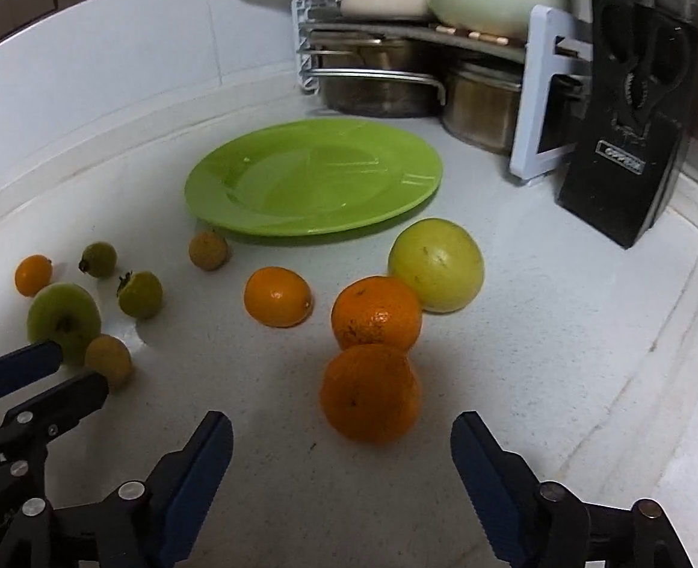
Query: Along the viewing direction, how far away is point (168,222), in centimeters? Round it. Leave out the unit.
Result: 29
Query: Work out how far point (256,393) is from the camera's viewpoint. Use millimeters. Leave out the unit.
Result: 170
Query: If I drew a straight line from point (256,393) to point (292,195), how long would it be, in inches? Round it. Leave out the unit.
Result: 7
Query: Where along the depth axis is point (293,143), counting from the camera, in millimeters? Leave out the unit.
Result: 369
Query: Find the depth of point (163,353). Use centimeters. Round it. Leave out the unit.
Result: 19
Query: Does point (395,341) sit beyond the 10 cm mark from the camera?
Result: yes
